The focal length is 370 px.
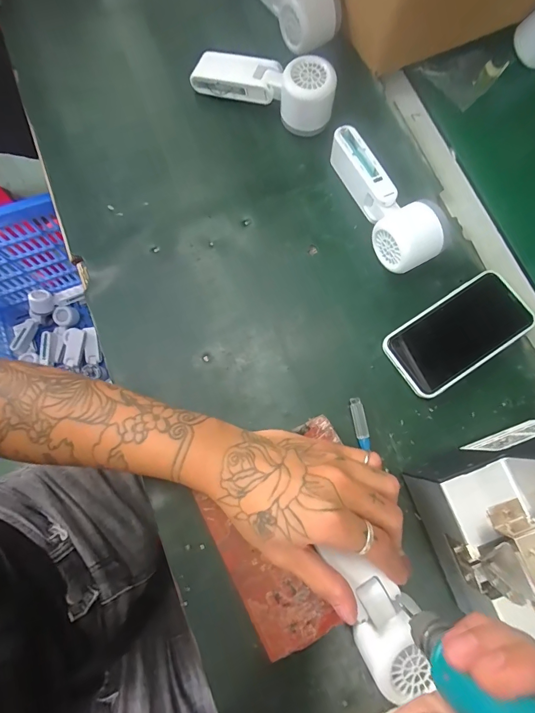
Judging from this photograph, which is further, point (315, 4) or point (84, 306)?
point (84, 306)

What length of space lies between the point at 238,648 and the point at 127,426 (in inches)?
8.61

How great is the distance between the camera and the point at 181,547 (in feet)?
1.079

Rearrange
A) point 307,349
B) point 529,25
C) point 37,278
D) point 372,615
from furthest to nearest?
point 37,278 > point 529,25 > point 307,349 > point 372,615

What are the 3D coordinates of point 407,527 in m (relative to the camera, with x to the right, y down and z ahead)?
(0.130, 0.158, 0.340)

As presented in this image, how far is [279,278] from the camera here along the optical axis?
1.303 ft

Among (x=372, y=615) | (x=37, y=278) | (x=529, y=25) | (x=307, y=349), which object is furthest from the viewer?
(x=37, y=278)

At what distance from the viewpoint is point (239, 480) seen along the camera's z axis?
0.257 meters

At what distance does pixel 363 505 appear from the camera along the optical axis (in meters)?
0.251

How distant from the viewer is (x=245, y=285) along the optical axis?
15.47 inches

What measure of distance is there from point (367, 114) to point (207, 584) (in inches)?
20.87

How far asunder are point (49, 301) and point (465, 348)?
42.38 inches

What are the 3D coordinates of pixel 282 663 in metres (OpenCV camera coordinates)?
(0.013, 0.267, 0.320)

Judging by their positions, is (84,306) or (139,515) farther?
(84,306)

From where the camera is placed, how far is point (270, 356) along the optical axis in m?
0.378

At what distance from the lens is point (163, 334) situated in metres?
0.369

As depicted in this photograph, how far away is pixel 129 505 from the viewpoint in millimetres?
491

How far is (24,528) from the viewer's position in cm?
42.1

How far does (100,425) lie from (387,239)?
0.311 m

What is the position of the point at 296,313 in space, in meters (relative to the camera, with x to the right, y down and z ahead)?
(0.031, -0.046, 0.392)

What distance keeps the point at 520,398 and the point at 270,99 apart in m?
0.416

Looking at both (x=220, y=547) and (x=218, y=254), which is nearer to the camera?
(x=220, y=547)

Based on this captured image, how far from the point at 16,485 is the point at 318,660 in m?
0.403
